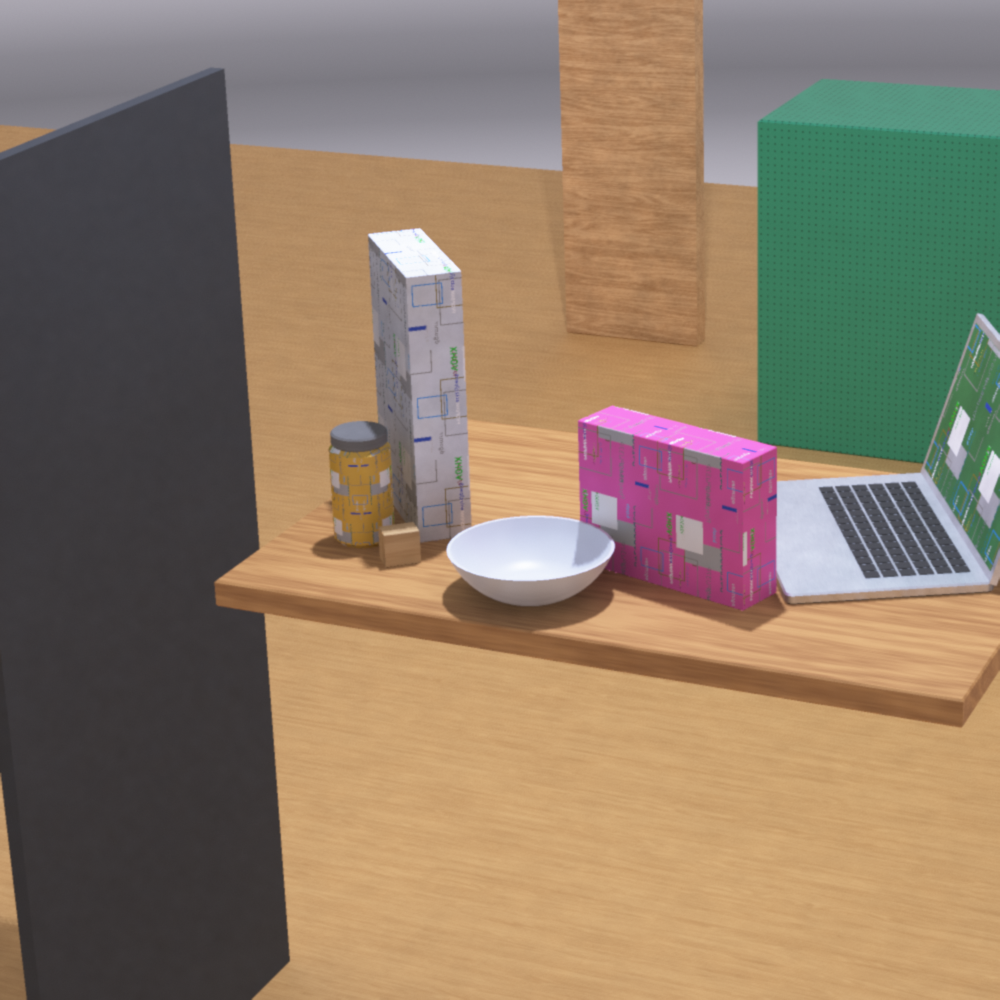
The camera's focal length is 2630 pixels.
sensor-to-laptop at <906, 513> distance ... 2.9 meters
Distance (the spot at <119, 178>, the jar at <360, 482>) ... 0.5 meters
distance from the laptop at <906, 513> to the bowl at <531, 558> ... 0.4 meters
range the spot at <735, 550> to the block at <399, 544> ... 0.4 meters
estimated depth of the block at <399, 544> ... 2.8 meters
the spot at <735, 550> range from camera ... 2.7 meters
range to the bowl at <531, 558> ... 2.8 meters
